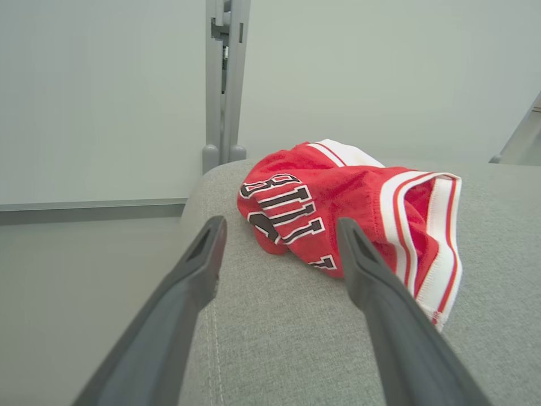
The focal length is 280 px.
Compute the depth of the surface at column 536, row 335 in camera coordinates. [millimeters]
199 millimeters.
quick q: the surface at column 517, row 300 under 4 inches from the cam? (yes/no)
No.
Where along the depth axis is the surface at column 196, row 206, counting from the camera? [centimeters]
35.0 centimeters.
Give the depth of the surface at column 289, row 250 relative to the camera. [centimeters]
25.7 centimeters.
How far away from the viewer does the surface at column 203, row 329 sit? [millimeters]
221 millimeters.
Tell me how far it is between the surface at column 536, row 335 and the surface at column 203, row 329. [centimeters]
25.6 centimeters.
